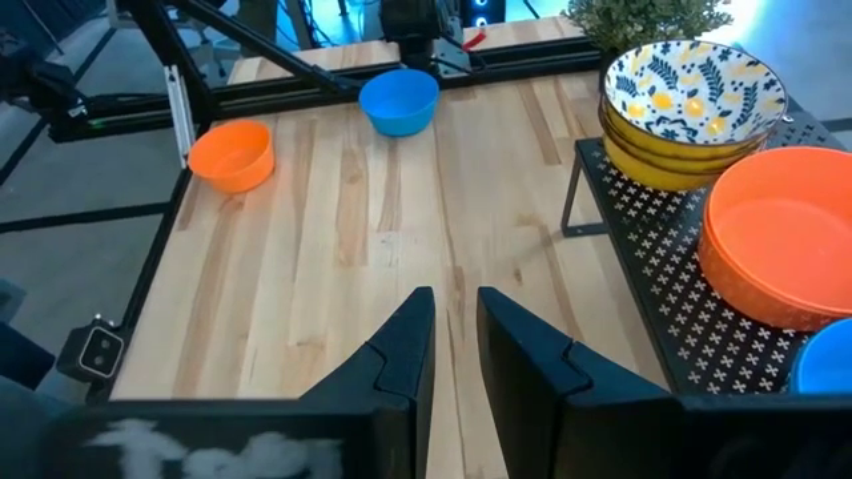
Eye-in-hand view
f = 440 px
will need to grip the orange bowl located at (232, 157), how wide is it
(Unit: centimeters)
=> Maybe 11 centimeters.
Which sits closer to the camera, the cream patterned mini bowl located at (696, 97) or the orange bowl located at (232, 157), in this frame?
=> The cream patterned mini bowl, it seems.
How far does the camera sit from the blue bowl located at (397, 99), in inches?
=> 26 inches, roughly.
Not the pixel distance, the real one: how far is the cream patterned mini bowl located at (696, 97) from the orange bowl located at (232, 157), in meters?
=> About 0.59 meters, straight-line.
